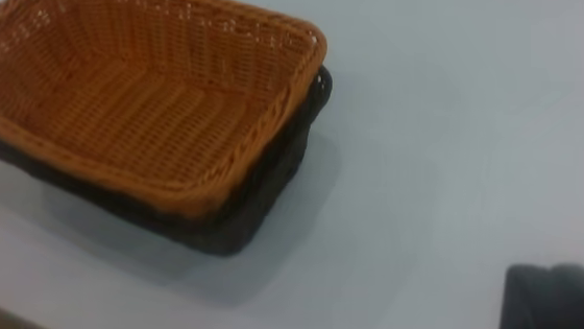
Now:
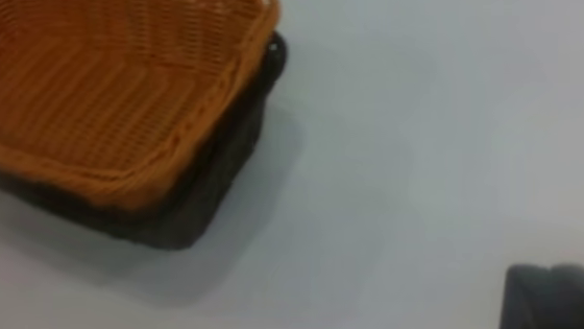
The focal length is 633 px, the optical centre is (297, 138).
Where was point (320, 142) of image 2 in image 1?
[358, 163]
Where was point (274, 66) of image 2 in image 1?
[319, 96]
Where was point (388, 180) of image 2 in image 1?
[420, 200]
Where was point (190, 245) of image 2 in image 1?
[238, 252]
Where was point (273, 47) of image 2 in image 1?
[319, 79]
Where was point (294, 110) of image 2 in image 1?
[335, 132]
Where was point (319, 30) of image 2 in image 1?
[360, 59]
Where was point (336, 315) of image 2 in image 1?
[369, 323]
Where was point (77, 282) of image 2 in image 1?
[137, 282]
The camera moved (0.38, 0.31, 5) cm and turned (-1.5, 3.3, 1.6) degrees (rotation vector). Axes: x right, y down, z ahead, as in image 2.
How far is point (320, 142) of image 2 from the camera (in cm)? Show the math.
Same point in image 1: (358, 163)
Lens distortion: small
Corrected for the turn = (358, 163) rotated by (1.5, -3.3, -1.6) degrees = (322, 145)
Shift in y = 145 − 142 = 3 px, too small to triangulate
Depth ≈ 55.3 cm
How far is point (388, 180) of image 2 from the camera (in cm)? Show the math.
Same point in image 1: (420, 200)
Lens distortion: small
Corrected for the turn = (420, 200) rotated by (1.5, -3.3, -1.6) degrees = (384, 180)
Shift in x = 384 − 388 = -4 px, too small to triangulate
Depth ≈ 52.5 cm
